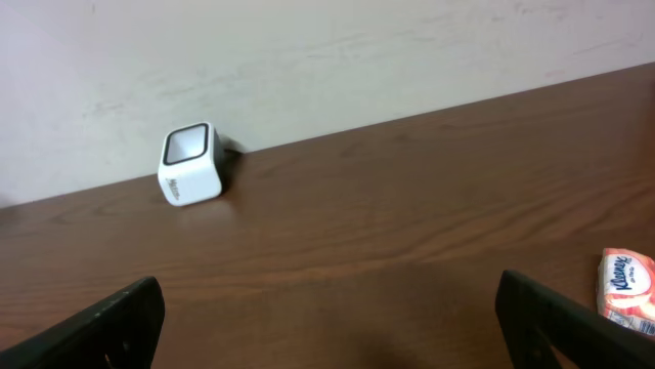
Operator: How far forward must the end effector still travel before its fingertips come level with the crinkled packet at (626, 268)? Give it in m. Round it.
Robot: 0.11 meters.
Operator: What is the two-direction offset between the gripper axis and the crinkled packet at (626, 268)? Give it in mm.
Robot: Right by 208 millimeters / down by 76 millimeters.
